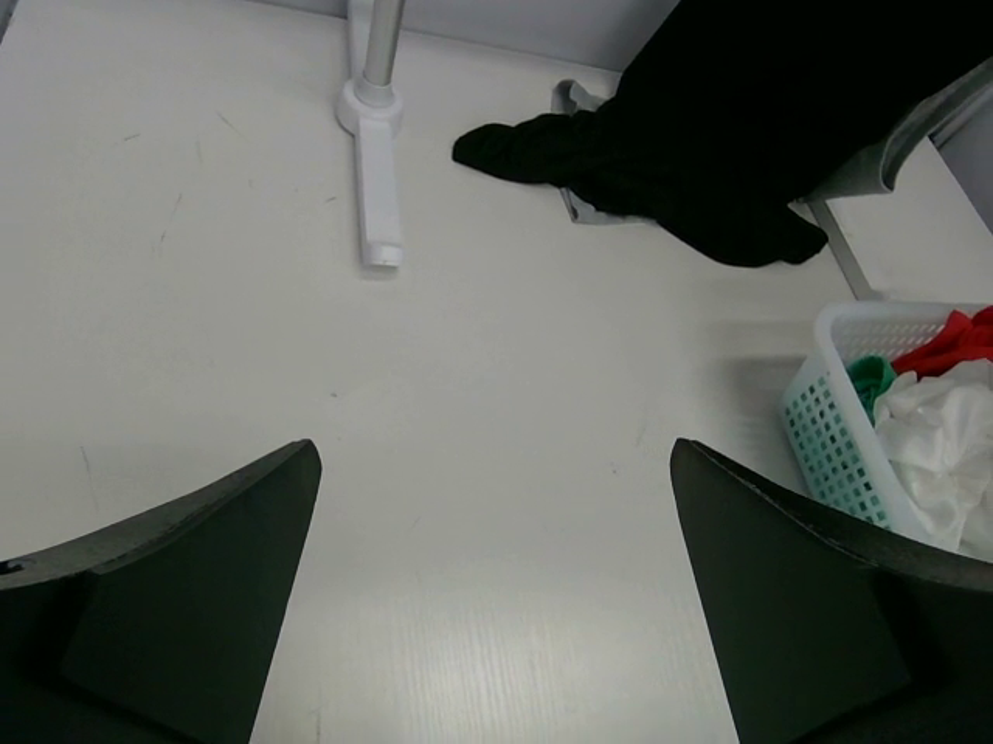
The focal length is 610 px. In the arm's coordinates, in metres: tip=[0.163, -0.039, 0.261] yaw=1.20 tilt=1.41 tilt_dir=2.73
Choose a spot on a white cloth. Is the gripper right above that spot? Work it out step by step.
White cloth: pixel (936, 419)
Spot straight below the gripper: (389, 615)
Error right in the image ≈ 0.339 m
Error up in the image ≈ 0.119 m
Image right, in the arm's axes = (cos(yaw), sin(yaw)) = (cos(1.20), sin(1.20)) = (0.362, 0.932)
Image up, in the arm's axes = (-sin(yaw), cos(yaw)) = (-0.932, 0.362)
Move = error right * image right + error up * image up = 0.339 * (0.362, 0.932) + 0.119 * (-0.932, 0.362) = (0.012, 0.359) m
Target = tip + move = (0.163, -0.039) + (0.012, 0.359) = (0.175, 0.320) m
Length of the move = sqrt(0.012^2 + 0.359^2) = 0.359 m
Lined up (within 0.02 m)? 0.359 >= 0.02, so no
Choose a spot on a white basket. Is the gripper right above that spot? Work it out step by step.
White basket: pixel (849, 476)
Spot straight below the gripper: (389, 615)
Error right in the image ≈ 0.316 m
Error up in the image ≈ 0.099 m
Image right, in the arm's axes = (cos(yaw), sin(yaw)) = (cos(1.20), sin(1.20)) = (0.362, 0.932)
Image up, in the arm's axes = (-sin(yaw), cos(yaw)) = (-0.932, 0.362)
Move = error right * image right + error up * image up = 0.316 * (0.362, 0.932) + 0.099 * (-0.932, 0.362) = (0.022, 0.330) m
Target = tip + move = (0.163, -0.039) + (0.022, 0.330) = (0.185, 0.291) m
Length of the move = sqrt(0.022^2 + 0.330^2) = 0.331 m
Lined up (within 0.02 m)? 0.331 >= 0.02, so no
